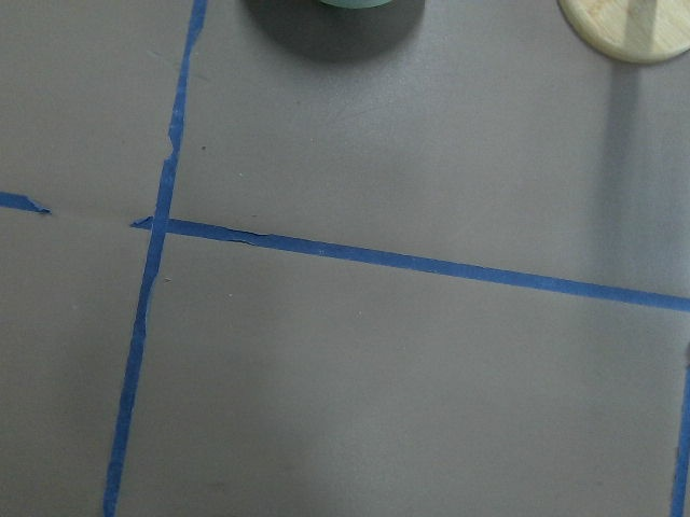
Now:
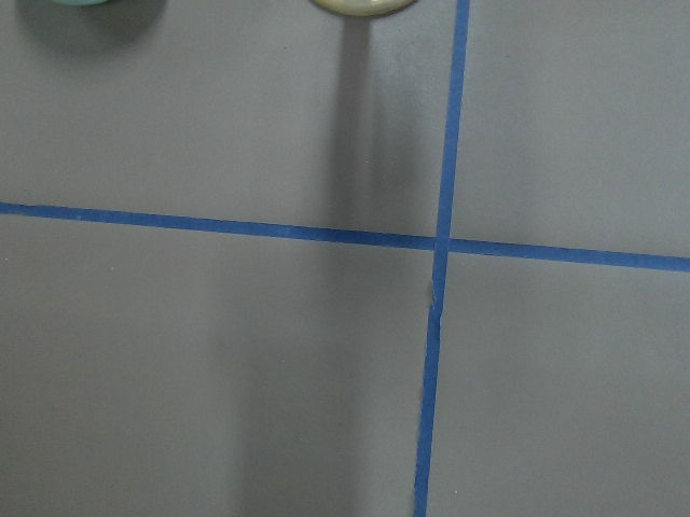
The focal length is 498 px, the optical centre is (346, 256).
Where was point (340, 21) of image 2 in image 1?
[608, 64]
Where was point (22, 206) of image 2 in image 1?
[249, 234]
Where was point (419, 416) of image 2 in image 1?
[674, 476]
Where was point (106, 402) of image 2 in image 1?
[352, 462]
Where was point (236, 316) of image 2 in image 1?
[497, 371]
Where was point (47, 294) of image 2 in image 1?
[282, 339]
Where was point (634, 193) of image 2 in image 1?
out of view
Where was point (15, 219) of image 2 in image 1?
[241, 249]
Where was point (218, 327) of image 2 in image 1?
[477, 383]
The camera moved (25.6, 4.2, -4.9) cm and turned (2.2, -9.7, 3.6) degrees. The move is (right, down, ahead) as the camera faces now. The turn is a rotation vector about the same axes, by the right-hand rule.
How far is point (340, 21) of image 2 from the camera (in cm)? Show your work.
Same point in image 1: (608, 64)
Lens distortion: small
Without the rotation = (608, 64) rotated by (-2.2, 9.7, -3.6) degrees = (708, 46)
Parallax in x = 708 - 340 = 368 px
Pixels from centre = 708 - 346 = 362 px
Depth = (focal length * move right - pixels from centre * move ahead) / parallax = (498 * 25.6 - 362 * (-4.9)) / 368 = (12748.8 - (-1773.8)) / 368 = 14522.6 / 368 = 39.5 cm
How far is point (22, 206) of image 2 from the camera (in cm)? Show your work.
Same point in image 1: (249, 234)
Lens distortion: small
Without the rotation = (249, 234) rotated by (-2.2, 9.7, -3.6) degrees = (334, 257)
Parallax in x = 334 - 22 = 312 px
Pixels from centre = 334 - 346 = -12 px
Depth = (focal length * move right - pixels from centre * move ahead) / parallax = (498 * 25.6 - (-12) * (-4.9)) / 312 = (12748.8 - 58.8) / 312 = 12690 / 312 = 40.7 cm
